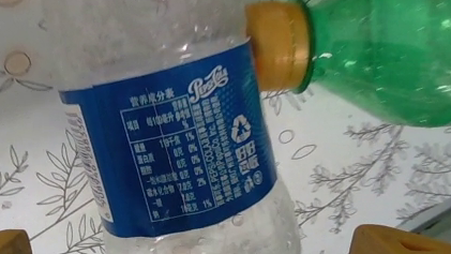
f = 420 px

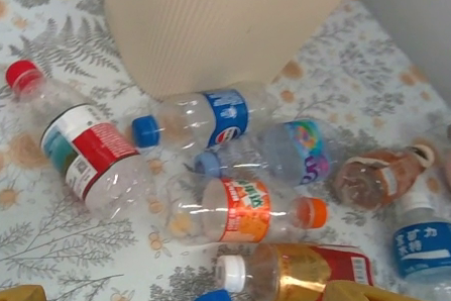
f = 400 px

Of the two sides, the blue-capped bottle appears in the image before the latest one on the left.
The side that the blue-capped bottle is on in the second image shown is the right.
